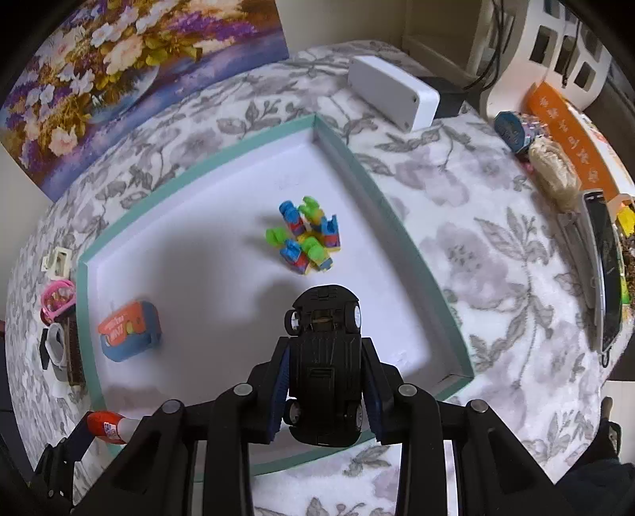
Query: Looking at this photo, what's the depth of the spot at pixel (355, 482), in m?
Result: It's about 0.127 m away.
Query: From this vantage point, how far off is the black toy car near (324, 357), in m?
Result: 0.102 m.
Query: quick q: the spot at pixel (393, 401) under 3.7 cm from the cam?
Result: No.
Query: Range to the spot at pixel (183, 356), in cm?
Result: It's roughly 16.0 cm from the lens.
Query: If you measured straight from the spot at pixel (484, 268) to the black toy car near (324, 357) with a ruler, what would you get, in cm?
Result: Best guess: 14.4 cm.
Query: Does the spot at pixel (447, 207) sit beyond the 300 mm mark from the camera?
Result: No.
